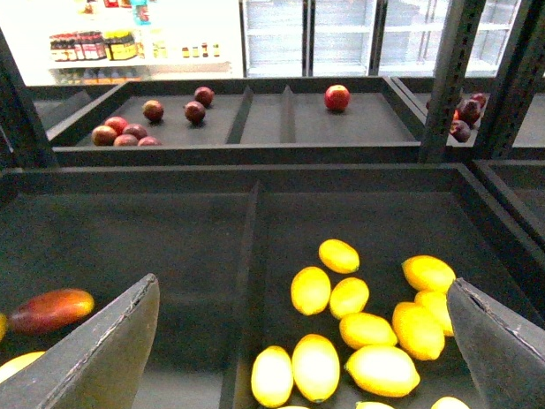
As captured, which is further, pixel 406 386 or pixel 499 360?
pixel 406 386

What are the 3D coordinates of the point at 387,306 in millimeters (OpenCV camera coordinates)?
(198, 175, 600)

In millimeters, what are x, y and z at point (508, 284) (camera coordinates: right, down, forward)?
(434, 146, 636)

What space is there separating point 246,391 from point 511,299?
48.4cm

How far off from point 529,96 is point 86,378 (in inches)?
40.00

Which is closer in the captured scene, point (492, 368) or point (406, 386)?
point (492, 368)

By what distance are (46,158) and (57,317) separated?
574mm

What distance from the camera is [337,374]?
472mm

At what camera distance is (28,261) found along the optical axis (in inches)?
28.69

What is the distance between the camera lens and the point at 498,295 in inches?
24.22

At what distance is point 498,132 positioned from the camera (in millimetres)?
864

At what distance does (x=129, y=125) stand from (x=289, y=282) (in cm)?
79.4

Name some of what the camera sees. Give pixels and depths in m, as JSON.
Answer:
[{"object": "lemons", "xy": [315, 367], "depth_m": 0.469}]

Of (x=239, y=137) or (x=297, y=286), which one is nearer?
(x=297, y=286)

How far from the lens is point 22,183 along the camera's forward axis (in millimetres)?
929

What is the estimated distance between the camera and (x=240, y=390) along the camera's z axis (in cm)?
44.7

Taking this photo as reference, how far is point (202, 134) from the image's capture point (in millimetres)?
1170

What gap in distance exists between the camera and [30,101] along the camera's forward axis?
897mm
